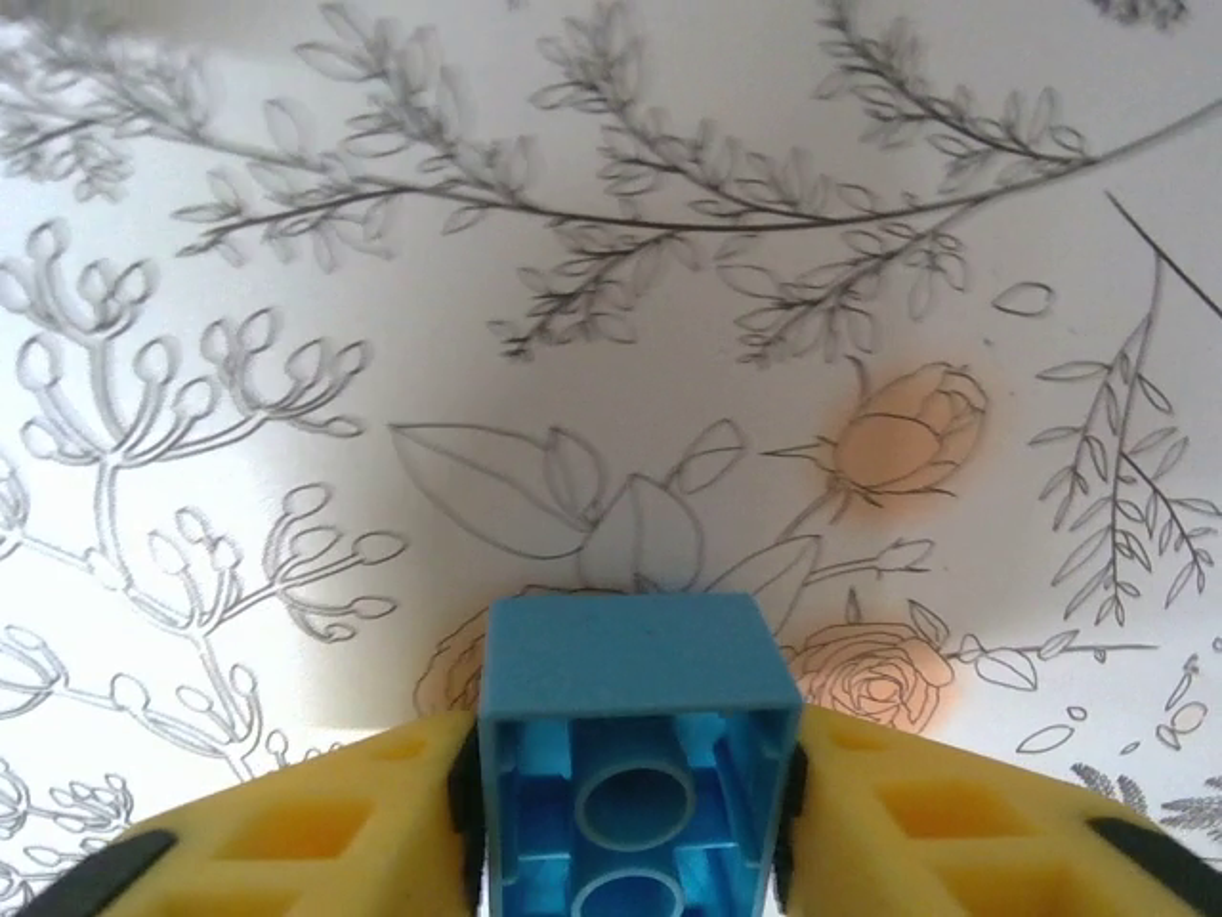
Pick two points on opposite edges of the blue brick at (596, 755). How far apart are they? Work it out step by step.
Actual size ≈ 3.2 cm
Edges: (482, 755), (789, 755)
Size in the image = 789 − 482 = 307 px
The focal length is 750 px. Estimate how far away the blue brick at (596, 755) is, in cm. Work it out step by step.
Depth = focal length × actual size / size in the image = 750 × 3.2 / 307 = 7.8 cm
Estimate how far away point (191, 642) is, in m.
0.090
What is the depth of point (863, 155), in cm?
7.7
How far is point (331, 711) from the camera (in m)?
0.096
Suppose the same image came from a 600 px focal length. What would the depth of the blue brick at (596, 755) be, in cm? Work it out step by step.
Depth = focal length × actual size / size in the image = 600 × 3.2 / 307 = 6.3 cm
